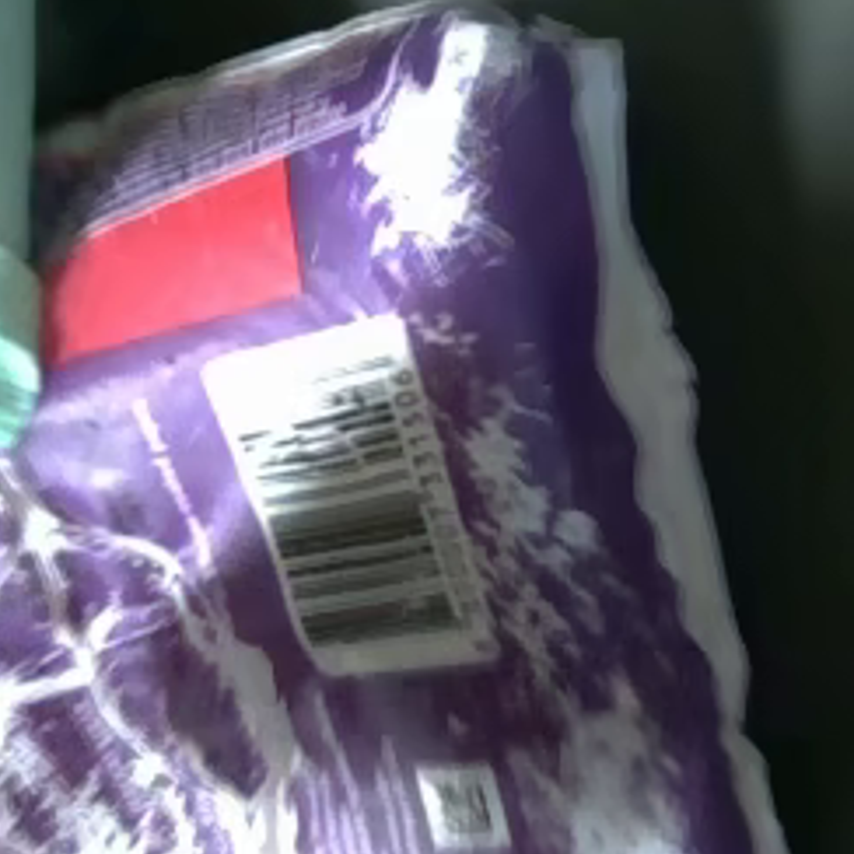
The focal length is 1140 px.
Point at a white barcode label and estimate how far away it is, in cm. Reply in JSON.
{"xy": [316, 393], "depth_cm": 10.6}
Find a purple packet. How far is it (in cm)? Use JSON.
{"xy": [292, 635], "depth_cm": 11.5}
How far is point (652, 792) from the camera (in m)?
0.110
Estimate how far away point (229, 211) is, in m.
0.105
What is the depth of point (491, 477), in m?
0.105
